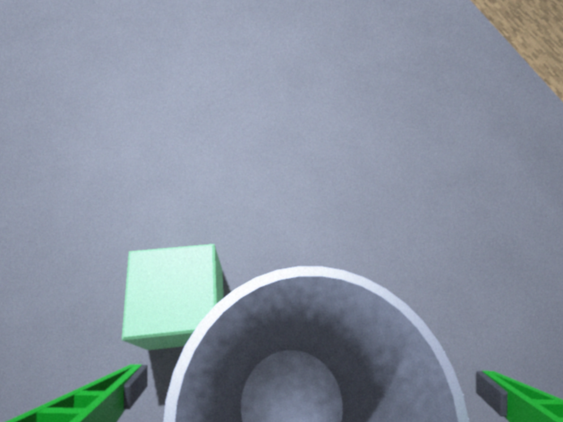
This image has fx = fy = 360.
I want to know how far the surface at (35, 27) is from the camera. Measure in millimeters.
310 mm
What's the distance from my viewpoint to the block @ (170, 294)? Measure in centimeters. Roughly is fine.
17 cm
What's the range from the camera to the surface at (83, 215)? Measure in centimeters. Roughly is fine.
23 cm
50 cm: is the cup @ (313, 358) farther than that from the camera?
no
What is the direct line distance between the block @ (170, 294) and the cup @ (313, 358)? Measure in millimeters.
85 mm
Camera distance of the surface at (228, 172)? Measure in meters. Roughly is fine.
0.25 m
